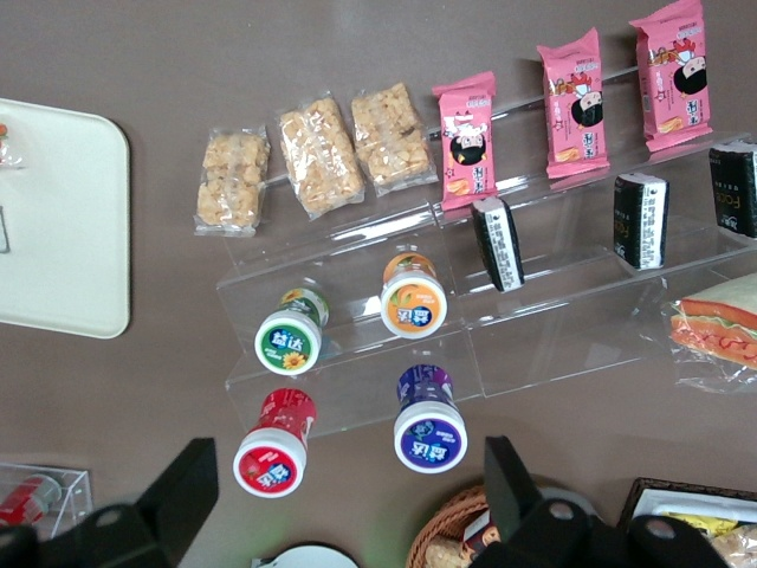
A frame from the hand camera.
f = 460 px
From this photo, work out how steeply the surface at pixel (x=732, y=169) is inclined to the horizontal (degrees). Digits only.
87
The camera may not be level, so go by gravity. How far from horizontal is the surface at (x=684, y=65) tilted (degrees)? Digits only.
3
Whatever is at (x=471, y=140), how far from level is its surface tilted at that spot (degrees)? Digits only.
1
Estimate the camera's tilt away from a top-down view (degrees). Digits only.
18
